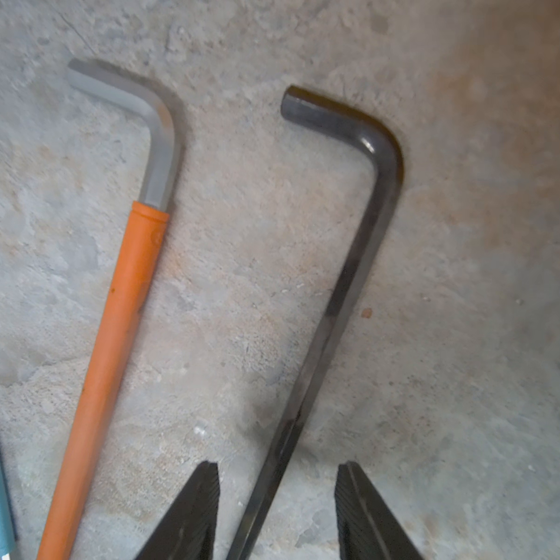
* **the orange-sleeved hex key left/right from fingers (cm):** left: 6.2
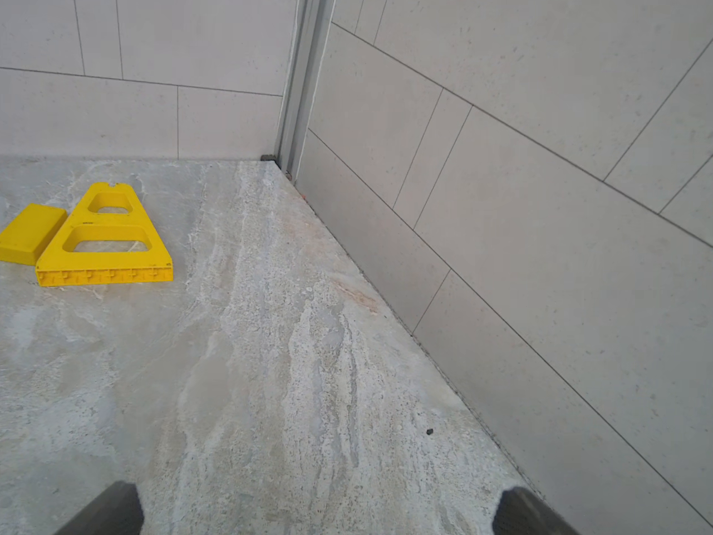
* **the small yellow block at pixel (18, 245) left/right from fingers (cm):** left: 24.2
